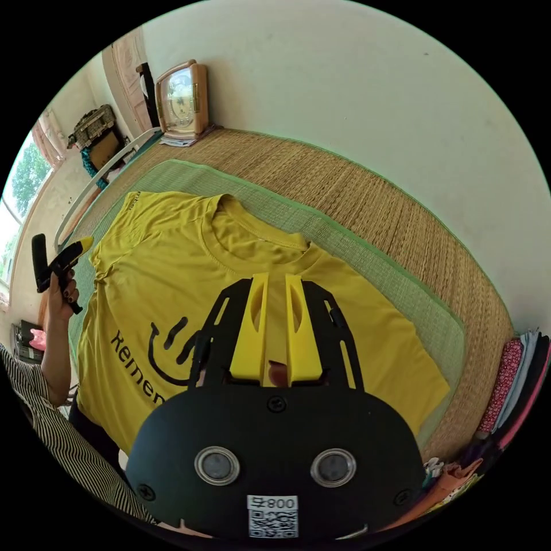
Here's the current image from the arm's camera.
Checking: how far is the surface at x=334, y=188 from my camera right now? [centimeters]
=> about 35.0 cm
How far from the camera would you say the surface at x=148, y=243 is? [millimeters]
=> about 326 mm
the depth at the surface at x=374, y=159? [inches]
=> about 13.2 in
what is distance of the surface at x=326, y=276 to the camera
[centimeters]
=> about 28.1 cm
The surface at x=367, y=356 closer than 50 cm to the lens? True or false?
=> true
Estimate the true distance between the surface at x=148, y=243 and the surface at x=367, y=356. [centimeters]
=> about 54.1 cm
